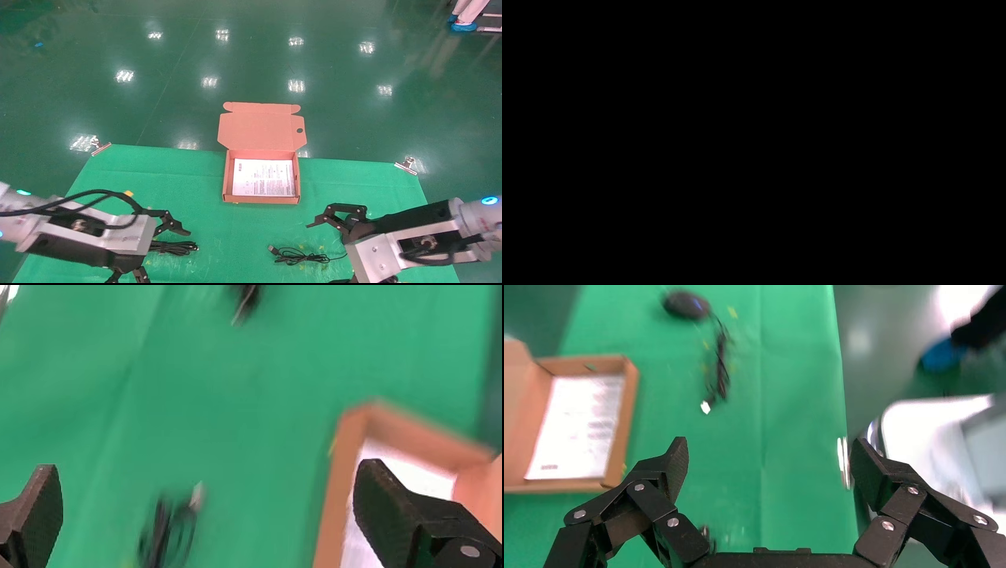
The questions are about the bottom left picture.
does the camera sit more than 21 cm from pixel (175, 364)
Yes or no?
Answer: Yes
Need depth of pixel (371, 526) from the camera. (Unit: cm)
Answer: Around 14.4 cm.
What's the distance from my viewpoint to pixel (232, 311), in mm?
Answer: 540 mm or so.
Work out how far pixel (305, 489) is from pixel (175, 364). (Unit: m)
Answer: roughly 0.197 m
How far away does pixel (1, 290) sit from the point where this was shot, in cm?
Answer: Depth: 42.2 cm.
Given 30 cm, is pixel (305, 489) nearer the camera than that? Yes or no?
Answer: No
